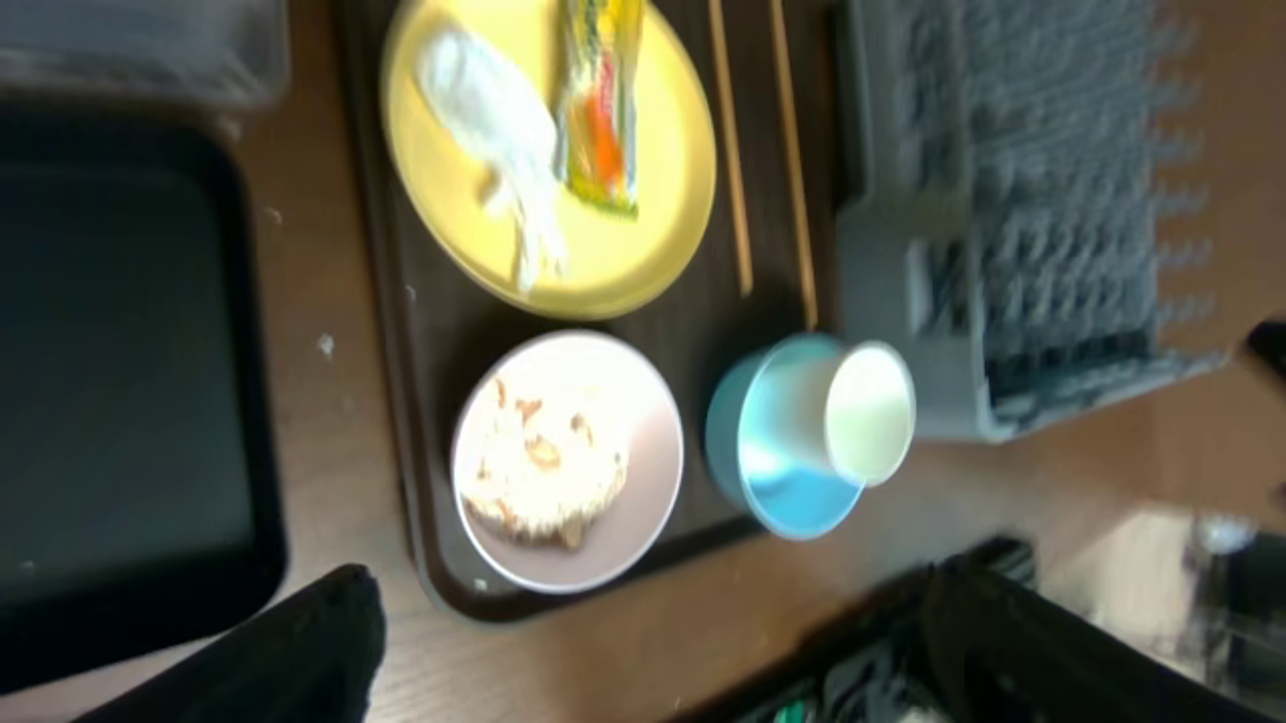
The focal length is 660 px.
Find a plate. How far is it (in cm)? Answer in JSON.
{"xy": [627, 252], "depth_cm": 37.3}
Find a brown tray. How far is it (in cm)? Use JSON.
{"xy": [748, 294], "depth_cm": 42.6}
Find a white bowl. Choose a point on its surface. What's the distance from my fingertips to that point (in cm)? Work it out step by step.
Where the fingertips would meet: at (641, 593), depth ≈ 9.5 cm
White bowl: at (569, 360), depth ≈ 32.2 cm
Ahead = object depth − fingertip depth = 32.2 − 9.5 = 22.7 cm
Right of the fingertips ≈ -3.8 cm
Down from the fingertips ≈ -3.5 cm
Total distance = √(ahead² + right² + down²) = √(22.7² + (-3.8)² + (-3.5)²) = 23.3 cm
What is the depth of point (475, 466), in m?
0.312
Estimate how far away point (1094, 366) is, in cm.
62.2
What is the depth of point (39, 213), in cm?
23.6
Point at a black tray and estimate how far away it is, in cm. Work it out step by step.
Pixel: (141, 515)
Edges: (142, 121), (142, 653)
Span in pixels = 653 − 121 = 532 px
Actual span ≈ 20.1 cm
Distance = focal length × actual span / span in pixels = 660 × 20.1 / 532 = 24.9 cm
